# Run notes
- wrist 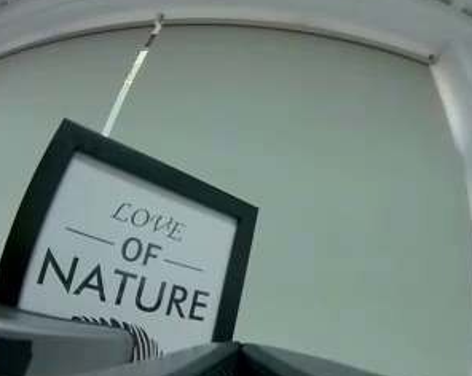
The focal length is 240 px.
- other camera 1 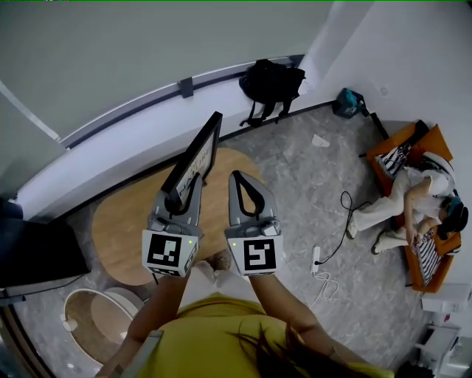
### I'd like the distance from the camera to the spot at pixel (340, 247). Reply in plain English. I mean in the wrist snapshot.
Close to 78.6 cm.

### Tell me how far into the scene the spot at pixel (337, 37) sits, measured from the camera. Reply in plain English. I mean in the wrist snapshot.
The spot at pixel (337, 37) sits about 126.7 cm away.

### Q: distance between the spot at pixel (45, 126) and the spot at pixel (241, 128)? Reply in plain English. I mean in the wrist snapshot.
Straight line: 101.3 cm.

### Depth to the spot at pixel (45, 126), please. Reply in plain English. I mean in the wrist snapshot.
107.3 cm from the camera.

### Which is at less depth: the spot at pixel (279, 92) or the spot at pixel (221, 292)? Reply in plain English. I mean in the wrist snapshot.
That's the spot at pixel (221, 292).

